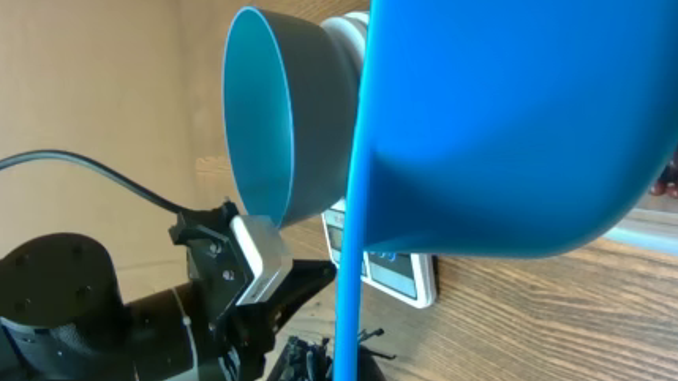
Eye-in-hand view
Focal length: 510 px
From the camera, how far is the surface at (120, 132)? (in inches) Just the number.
43.0
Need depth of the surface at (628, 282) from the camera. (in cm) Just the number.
23.8
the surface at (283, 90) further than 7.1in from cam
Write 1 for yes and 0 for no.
1
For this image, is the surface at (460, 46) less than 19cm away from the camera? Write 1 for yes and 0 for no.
1
